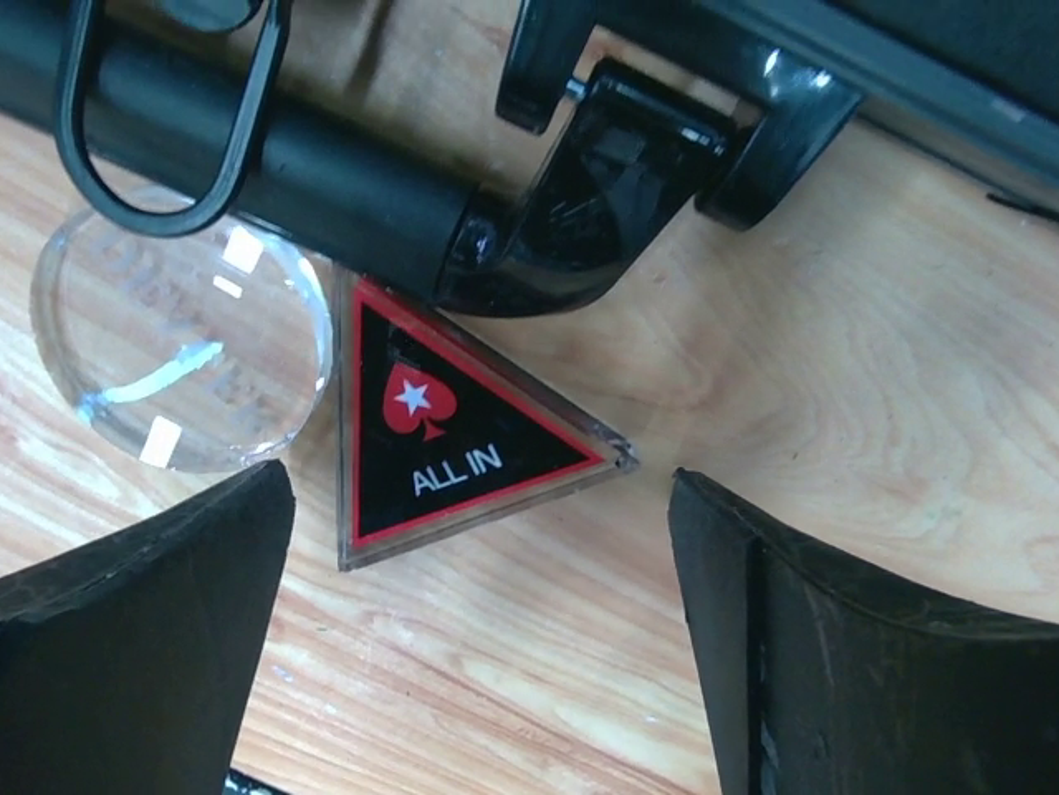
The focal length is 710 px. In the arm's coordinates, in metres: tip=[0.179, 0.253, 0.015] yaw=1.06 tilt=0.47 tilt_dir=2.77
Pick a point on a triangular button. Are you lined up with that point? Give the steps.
Triangular button: at (470, 446)
Going straight down, the gripper lands at: (477, 479)
Error right in the picture ≈ -0.001 m
Error up in the picture ≈ 0.010 m
Picture right, in the arm's axes = (cos(yaw), sin(yaw)) = (cos(1.06), sin(1.06)) = (0.489, 0.872)
Picture up, in the arm's axes = (-sin(yaw), cos(yaw)) = (-0.872, 0.489)
Move = error right × picture right + error up × picture up = -0.001 × (0.489, 0.872) + 0.010 × (-0.872, 0.489) = (-0.009, 0.004) m
New position = tip + move = (0.179, 0.253) + (-0.009, 0.004) = (0.170, 0.257) m
Length of the move = √((-0.009)² + 0.004²) = 0.010 m
Lined up (within 0.02 m)? 0.010 < 0.02, so yes
